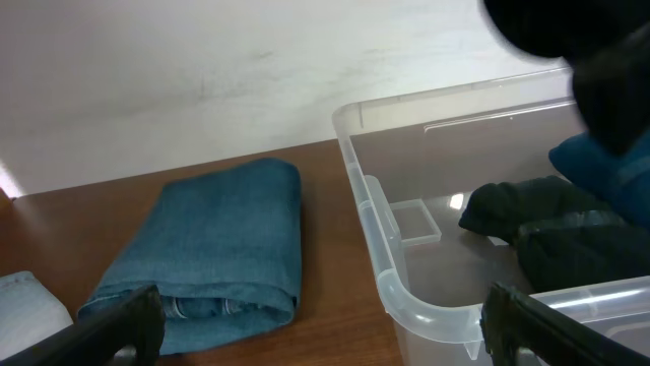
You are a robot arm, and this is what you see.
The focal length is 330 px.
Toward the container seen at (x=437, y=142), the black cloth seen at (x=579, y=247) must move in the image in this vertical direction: up.
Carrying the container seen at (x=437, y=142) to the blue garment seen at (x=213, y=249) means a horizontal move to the left in the frame.
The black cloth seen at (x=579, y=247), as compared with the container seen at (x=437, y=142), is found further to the right in the image.
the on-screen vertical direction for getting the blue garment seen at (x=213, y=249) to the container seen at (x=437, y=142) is up
